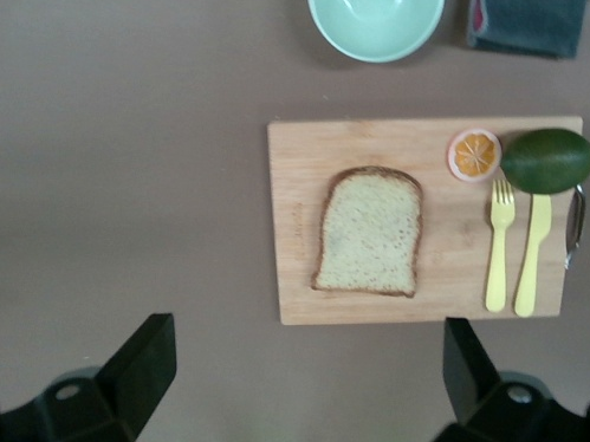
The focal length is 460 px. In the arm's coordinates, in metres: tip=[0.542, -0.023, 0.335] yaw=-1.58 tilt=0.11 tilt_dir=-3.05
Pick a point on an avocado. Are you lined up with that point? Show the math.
Avocado: pixel (549, 160)
Spot straight below the gripper: (326, 148)
Error right in the picture ≈ 0.209 m
Error up in the picture ≈ -0.001 m
Picture right, in the arm's axes = (cos(yaw), sin(yaw)) = (cos(-1.58), sin(-1.58)) = (-0.009, -1.000)
Picture up, in the arm's axes = (-sin(yaw), cos(yaw)) = (1.000, -0.009)
Move = error right × picture right + error up × picture up = 0.209 × (-0.009, -1.000) + (-0.001) × (1.000, -0.009) = (-0.003, -0.209) m
New position = tip + move = (0.542, -0.023) + (-0.003, -0.209) = (0.539, -0.232) m
Distance to move = √((-0.003)² + (-0.209)²) = 0.209 m
Lined up (within 0.02 m)? 0.209 ≥ 0.02, so no
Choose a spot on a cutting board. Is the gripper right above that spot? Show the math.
Cutting board: pixel (310, 153)
Spot straight below the gripper: (326, 148)
Error right in the picture ≈ -0.016 m
Error up in the picture ≈ -0.004 m
Picture right, in the arm's axes = (cos(yaw), sin(yaw)) = (cos(-1.58), sin(-1.58)) = (-0.009, -1.000)
Picture up, in the arm's axes = (-sin(yaw), cos(yaw)) = (1.000, -0.009)
Move = error right × picture right + error up × picture up = -0.016 × (-0.009, -1.000) + (-0.004) × (1.000, -0.009) = (-0.004, 0.016) m
New position = tip + move = (0.542, -0.023) + (-0.004, 0.016) = (0.538, -0.007) m
Distance to move = √((-0.004)² + 0.016²) = 0.016 m
Lined up (within 0.02 m)? 0.016 < 0.02, so yes
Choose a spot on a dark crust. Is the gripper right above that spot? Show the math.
Dark crust: pixel (368, 170)
Spot straight below the gripper: (326, 148)
Error right in the picture ≈ 0.044 m
Error up in the picture ≈ -0.024 m
Picture right, in the arm's axes = (cos(yaw), sin(yaw)) = (cos(-1.58), sin(-1.58)) = (-0.009, -1.000)
Picture up, in the arm's axes = (-sin(yaw), cos(yaw)) = (1.000, -0.009)
Move = error right × picture right + error up × picture up = 0.044 × (-0.009, -1.000) + (-0.024) × (1.000, -0.009) = (-0.024, -0.044) m
New position = tip + move = (0.542, -0.023) + (-0.024, -0.044) = (0.518, -0.067) m
Distance to move = √((-0.024)² + (-0.044)²) = 0.050 m
Lined up (within 0.02 m)? 0.050 ≥ 0.02, so no
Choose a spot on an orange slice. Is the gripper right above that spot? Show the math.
Orange slice: pixel (475, 147)
Spot straight below the gripper: (326, 148)
Error right in the picture ≈ 0.156 m
Error up in the picture ≈ 0.001 m
Picture right, in the arm's axes = (cos(yaw), sin(yaw)) = (cos(-1.58), sin(-1.58)) = (-0.009, -1.000)
Picture up, in the arm's axes = (-sin(yaw), cos(yaw)) = (1.000, -0.009)
Move = error right × picture right + error up × picture up = 0.156 × (-0.009, -1.000) + 0.001 × (1.000, -0.009) = (0.000, -0.156) m
New position = tip + move = (0.542, -0.023) + (0.000, -0.156) = (0.542, -0.179) m
Distance to move = √(0.000² + (-0.156)²) = 0.156 m
Lined up (within 0.02 m)? 0.156 ≥ 0.02, so no
